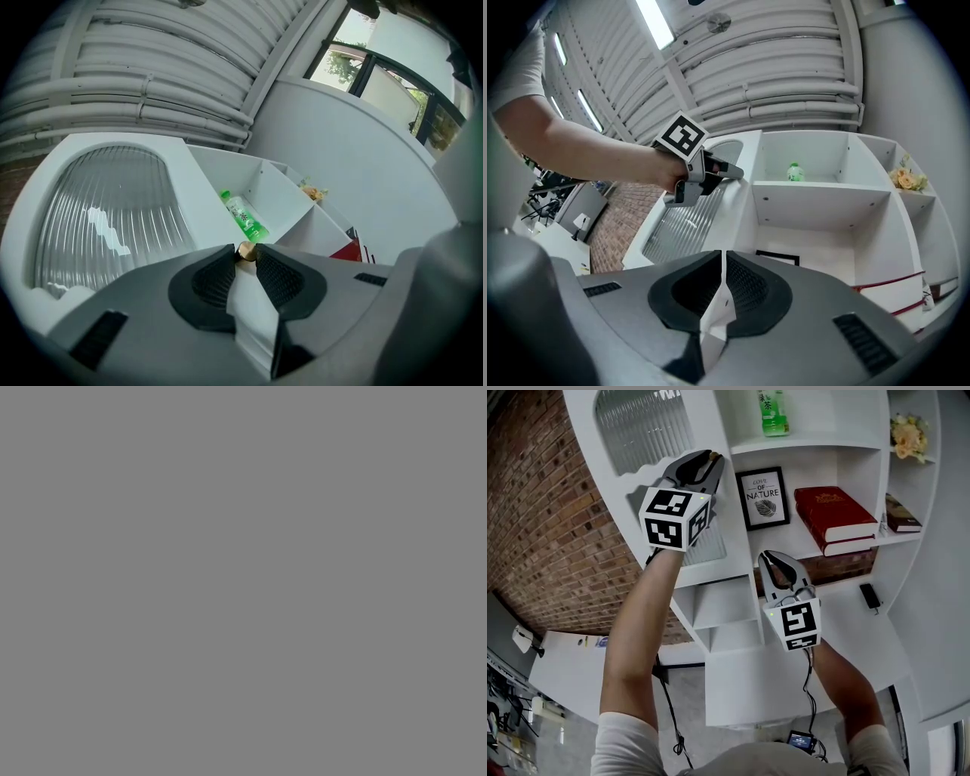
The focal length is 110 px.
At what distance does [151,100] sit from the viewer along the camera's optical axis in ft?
2.163

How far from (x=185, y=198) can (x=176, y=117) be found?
843mm

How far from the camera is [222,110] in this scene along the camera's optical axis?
0.836 m

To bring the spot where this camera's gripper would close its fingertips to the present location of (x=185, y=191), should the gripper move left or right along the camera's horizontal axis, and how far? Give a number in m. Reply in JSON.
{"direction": "left", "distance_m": 0.086}

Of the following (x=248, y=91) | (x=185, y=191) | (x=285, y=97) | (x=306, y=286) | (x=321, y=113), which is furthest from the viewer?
(x=248, y=91)

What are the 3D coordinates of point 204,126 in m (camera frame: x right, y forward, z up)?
(-0.313, 0.840, 0.523)

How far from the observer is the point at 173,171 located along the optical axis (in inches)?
6.55

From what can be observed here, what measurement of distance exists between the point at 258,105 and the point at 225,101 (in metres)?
0.402

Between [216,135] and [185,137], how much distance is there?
0.324 metres

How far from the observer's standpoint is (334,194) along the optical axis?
0.795 metres

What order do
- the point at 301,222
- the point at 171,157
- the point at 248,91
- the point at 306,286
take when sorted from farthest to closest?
the point at 248,91
the point at 301,222
the point at 171,157
the point at 306,286

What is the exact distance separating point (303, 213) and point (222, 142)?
1049 millimetres

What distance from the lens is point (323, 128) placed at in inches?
31.56

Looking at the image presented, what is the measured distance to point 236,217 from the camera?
1.022 feet

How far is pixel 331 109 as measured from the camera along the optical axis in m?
0.717

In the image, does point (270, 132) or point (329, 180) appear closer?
point (329, 180)

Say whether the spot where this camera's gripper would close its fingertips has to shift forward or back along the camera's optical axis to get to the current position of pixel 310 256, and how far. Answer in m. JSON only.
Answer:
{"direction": "back", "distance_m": 0.042}

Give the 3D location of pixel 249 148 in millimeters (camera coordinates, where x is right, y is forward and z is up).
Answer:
(91, 1411, 537)

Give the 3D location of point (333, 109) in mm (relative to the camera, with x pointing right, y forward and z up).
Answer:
(788, 709, 698)

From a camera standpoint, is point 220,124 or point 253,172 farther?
point 220,124

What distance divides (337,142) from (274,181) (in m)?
0.748

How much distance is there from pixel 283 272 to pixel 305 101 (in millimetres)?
1354

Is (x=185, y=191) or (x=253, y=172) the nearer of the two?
(x=185, y=191)

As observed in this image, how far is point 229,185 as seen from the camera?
0.531m

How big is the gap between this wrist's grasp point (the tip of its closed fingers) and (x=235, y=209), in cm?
21.1

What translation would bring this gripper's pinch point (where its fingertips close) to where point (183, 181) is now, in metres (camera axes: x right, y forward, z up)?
(-0.096, 0.051, 0.066)

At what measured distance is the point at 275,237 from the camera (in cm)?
18.0
